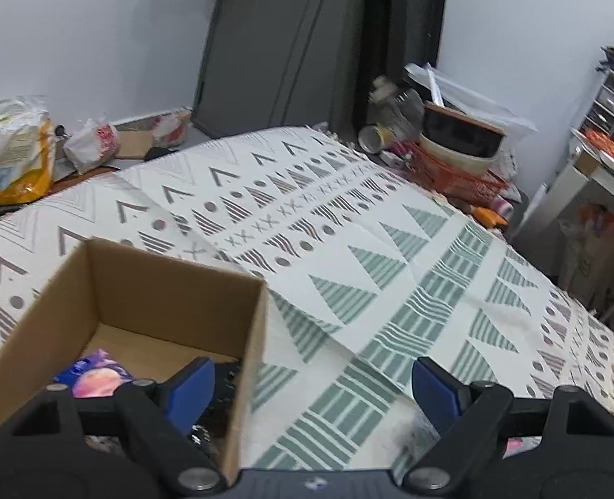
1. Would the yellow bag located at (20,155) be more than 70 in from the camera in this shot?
no
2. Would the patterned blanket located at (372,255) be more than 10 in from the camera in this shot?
yes
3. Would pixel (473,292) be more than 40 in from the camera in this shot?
no
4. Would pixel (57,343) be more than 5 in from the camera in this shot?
yes
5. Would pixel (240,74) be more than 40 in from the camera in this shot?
yes
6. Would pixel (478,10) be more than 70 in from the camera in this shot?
no
